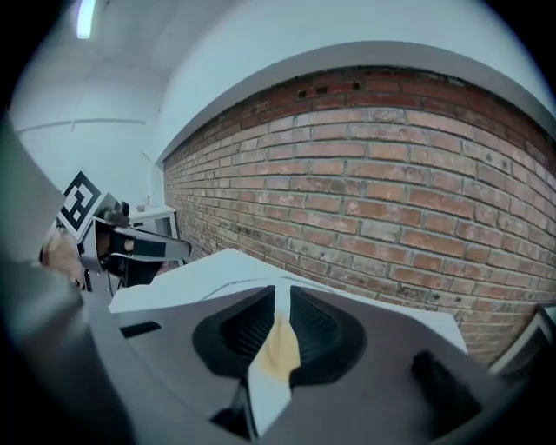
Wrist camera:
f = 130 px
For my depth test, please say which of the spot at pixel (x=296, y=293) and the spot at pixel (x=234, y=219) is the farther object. the spot at pixel (x=234, y=219)
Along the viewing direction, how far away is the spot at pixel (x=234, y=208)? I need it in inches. approx. 26.8 inches
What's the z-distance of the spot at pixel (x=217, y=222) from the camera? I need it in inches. approx. 31.6 inches
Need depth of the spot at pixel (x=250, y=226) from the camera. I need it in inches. approx. 24.9 inches
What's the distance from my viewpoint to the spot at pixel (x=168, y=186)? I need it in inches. approx. 57.8 inches
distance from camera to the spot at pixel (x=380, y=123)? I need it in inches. approx. 10.8 inches
